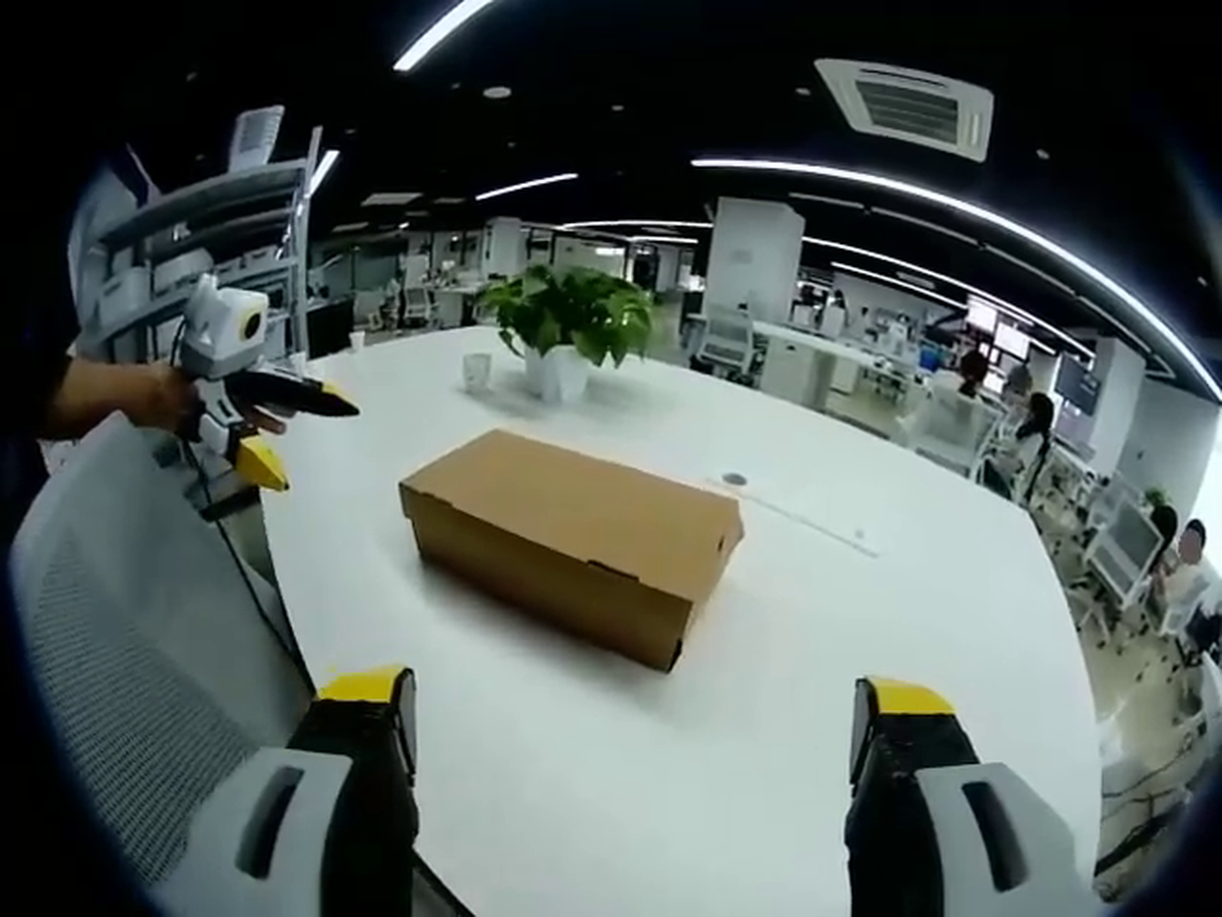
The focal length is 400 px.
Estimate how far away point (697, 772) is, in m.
0.230
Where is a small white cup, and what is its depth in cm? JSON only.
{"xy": [478, 363], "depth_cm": 84.1}
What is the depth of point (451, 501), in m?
0.333
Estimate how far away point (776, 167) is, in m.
2.969
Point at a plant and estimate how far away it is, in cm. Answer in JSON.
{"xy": [592, 310], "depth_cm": 74.7}
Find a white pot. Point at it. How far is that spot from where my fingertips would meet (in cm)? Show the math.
Where the fingertips would meet: pixel (663, 654), depth ≈ 12.8 cm
White pot: pixel (558, 377), depth ≈ 82.2 cm
Forward = object depth − fingertip depth = 82.2 − 12.8 = 69.4 cm
Right of the fingertips ≈ -16.4 cm
Down from the fingertips ≈ -29.5 cm
Straight-line distance = √(forward² + right² + down²) = √(69.4² + (-16.4)² + (-29.5)²) = 77.2 cm
